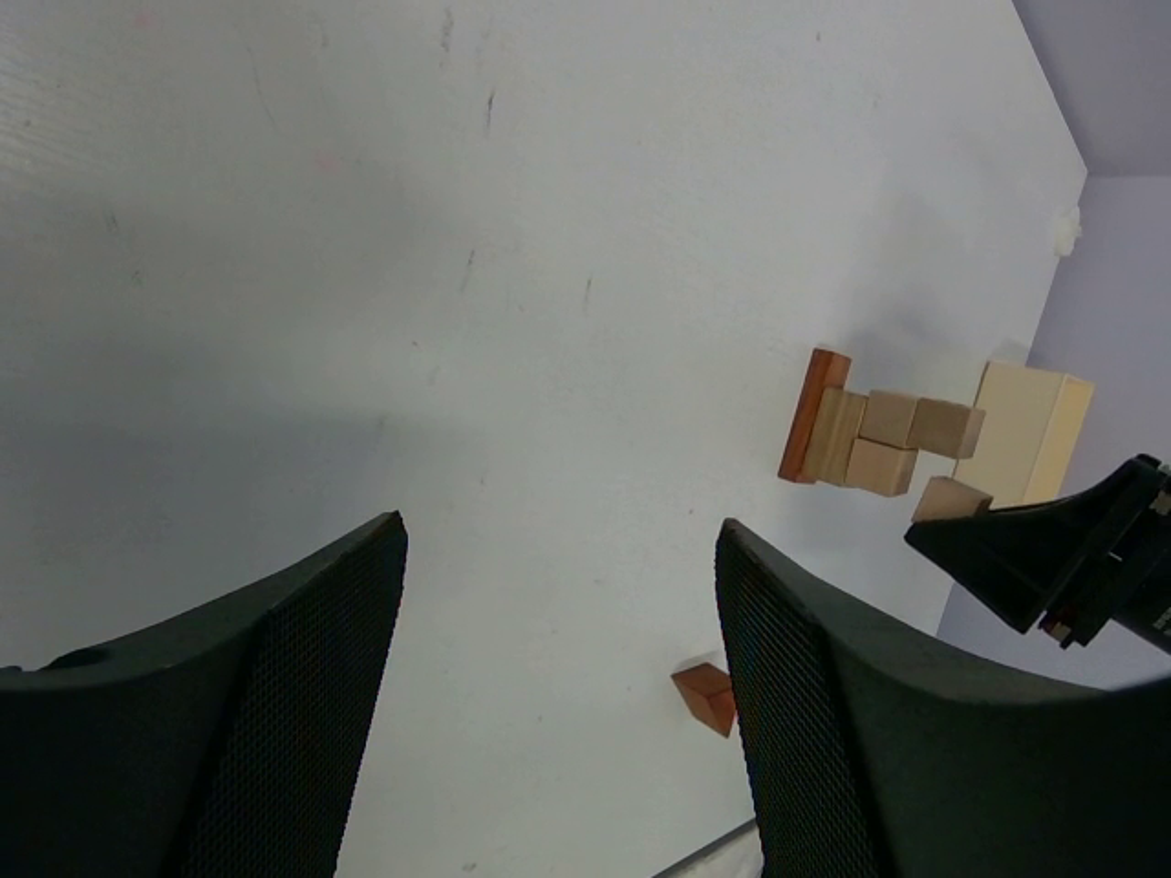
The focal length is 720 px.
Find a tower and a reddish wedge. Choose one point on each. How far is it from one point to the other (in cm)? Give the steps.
Tower: at (860, 430), depth ~ 44.4 cm
Reddish wedge: at (703, 694), depth ~ 44.0 cm
Offset in the image plane ~ 19.0 cm
Depth offset = 44.4 - 44.0 = 0.4 cm
Distance = sqrt(offset in the image plane**2 + depth offset**2) = sqrt(19.0**2 + 0.4**2) = 19.0 cm
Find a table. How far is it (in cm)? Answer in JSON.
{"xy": [366, 277], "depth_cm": 24.2}
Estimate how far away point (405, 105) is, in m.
0.235
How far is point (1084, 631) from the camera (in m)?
0.345
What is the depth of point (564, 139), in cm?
28.4
